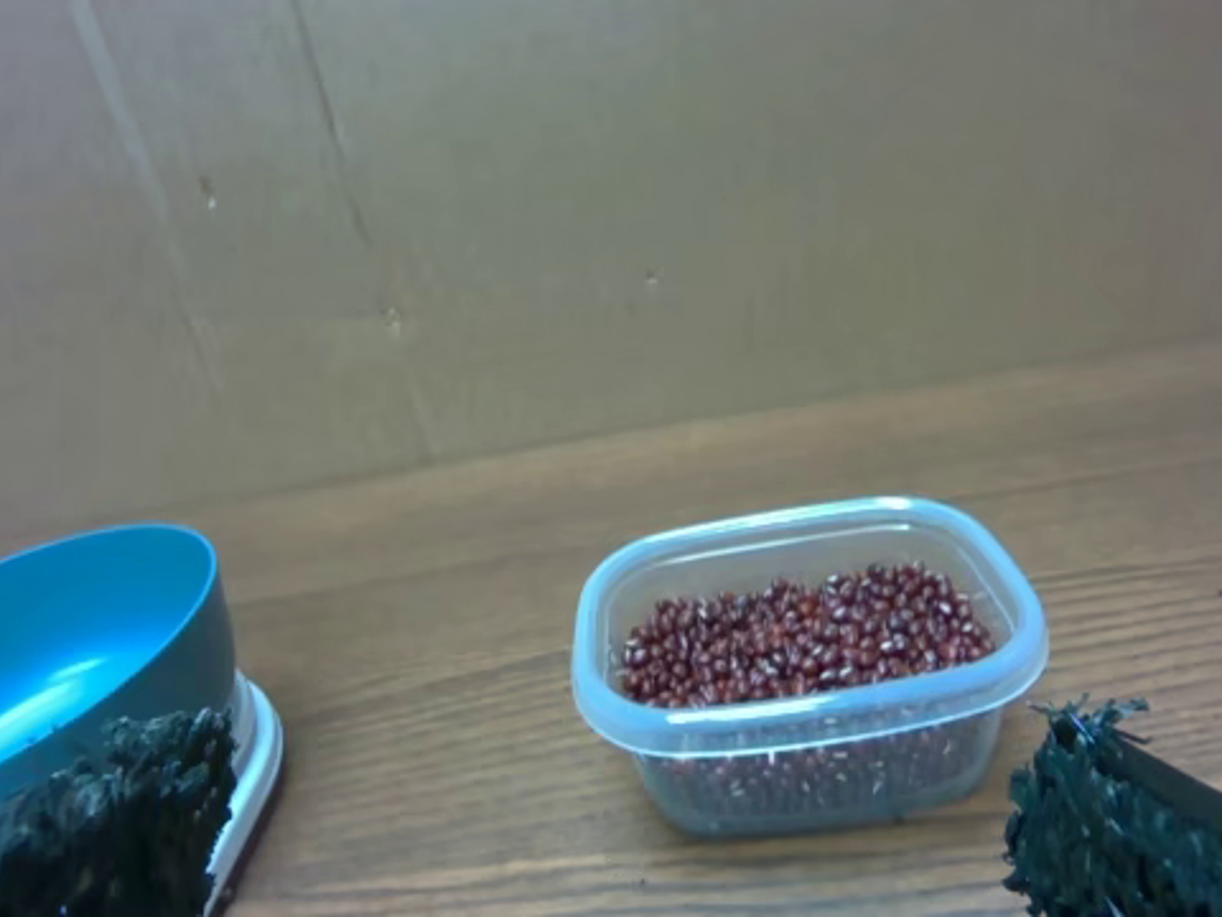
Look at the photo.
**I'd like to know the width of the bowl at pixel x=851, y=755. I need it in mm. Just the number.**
151

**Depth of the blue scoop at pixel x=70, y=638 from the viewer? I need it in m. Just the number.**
0.383

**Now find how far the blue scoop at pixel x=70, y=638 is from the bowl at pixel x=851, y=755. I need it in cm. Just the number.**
35.5

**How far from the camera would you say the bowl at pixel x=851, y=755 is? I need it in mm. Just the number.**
263

